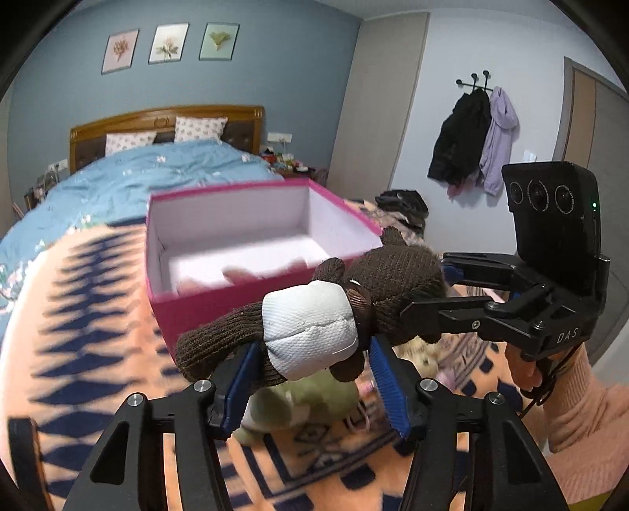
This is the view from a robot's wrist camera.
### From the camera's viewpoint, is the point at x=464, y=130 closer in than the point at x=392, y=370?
no

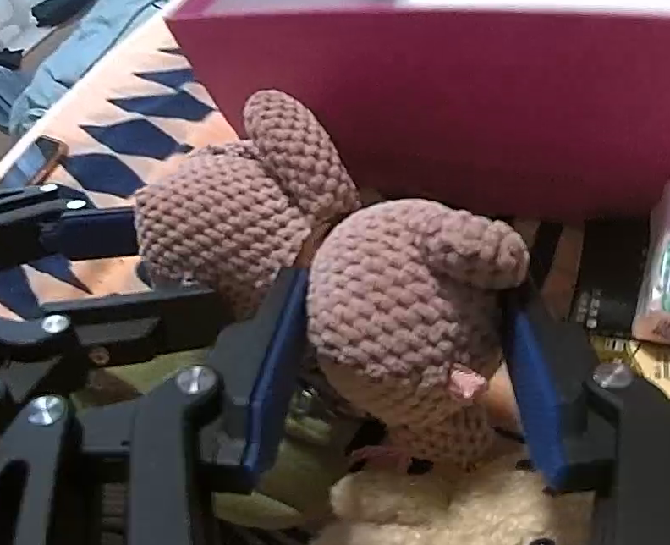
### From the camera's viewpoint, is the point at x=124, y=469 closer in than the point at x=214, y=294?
yes

